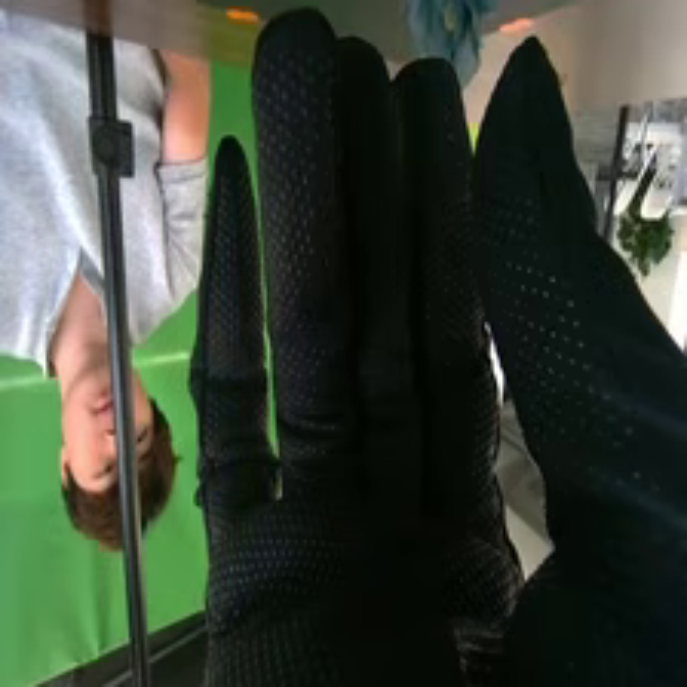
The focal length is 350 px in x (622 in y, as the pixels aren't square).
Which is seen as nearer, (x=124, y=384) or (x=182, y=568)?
(x=124, y=384)

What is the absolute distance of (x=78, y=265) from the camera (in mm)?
688

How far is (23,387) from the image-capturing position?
3.868ft

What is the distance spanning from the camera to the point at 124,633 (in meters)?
1.486

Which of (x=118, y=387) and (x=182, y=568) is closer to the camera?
(x=118, y=387)

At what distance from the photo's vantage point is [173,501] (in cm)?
148.2

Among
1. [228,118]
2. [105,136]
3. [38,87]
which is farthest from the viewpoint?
[228,118]

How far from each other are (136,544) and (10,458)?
3.844 ft

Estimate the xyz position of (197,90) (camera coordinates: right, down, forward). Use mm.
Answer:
(-304, -288, 703)

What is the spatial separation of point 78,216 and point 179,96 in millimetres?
229

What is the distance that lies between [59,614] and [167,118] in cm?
132.8

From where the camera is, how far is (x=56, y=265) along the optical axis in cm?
68.7

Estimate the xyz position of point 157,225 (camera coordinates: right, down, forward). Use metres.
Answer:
(-0.397, -0.137, 0.725)

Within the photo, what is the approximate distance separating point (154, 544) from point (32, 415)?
51.3cm

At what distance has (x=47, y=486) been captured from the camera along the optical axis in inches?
49.51

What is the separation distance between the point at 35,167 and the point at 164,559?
112.8cm

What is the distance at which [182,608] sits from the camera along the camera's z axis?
157.0 centimetres

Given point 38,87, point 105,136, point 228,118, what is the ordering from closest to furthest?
point 105,136 → point 38,87 → point 228,118

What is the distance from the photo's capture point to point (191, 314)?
141.1cm

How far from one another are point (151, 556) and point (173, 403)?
390 millimetres

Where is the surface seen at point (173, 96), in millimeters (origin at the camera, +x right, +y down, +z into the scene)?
(-346, -274, 686)

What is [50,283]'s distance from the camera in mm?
689

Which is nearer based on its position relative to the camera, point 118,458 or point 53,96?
point 118,458
